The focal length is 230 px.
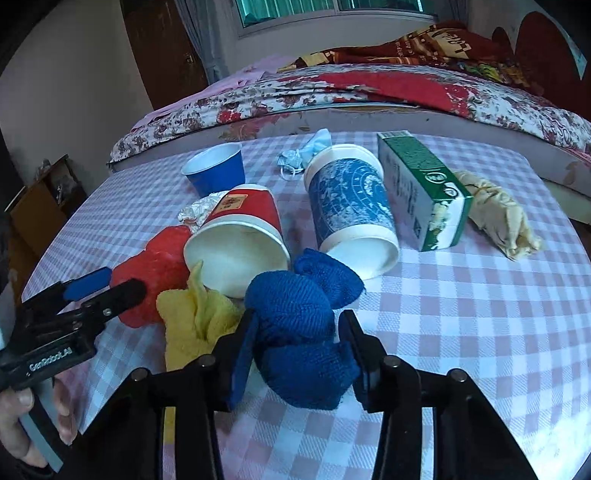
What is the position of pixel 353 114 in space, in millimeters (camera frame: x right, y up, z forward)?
(109, 241, 392)

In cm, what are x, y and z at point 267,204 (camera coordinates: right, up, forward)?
(-2.1, 2.7, 17.8)

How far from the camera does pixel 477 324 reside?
11.3 cm

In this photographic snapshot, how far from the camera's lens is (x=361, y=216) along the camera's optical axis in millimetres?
132

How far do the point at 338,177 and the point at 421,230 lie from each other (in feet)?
0.246

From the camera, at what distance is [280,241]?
14.1 cm

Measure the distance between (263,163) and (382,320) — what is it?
28.1 cm

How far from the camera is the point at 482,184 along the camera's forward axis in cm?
15.5

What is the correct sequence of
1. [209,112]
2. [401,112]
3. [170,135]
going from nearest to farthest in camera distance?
[401,112] < [209,112] < [170,135]

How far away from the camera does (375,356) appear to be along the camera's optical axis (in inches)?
3.02

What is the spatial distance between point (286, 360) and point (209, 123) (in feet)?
1.787

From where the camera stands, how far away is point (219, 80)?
4.928 ft

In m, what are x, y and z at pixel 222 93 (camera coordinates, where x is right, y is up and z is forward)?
(-0.178, 0.364, 0.475)

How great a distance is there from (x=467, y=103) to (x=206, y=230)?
1.607 ft

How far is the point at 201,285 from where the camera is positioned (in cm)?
13.0

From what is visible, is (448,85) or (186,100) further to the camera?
(186,100)

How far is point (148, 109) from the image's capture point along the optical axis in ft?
6.193

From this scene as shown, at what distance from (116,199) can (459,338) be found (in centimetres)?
61.5

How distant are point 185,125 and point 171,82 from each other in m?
1.890

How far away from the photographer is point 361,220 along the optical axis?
131 millimetres

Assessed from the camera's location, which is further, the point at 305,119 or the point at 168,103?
the point at 168,103

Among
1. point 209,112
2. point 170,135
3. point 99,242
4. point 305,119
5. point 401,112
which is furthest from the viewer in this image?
point 170,135

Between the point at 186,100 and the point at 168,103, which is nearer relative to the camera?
the point at 186,100
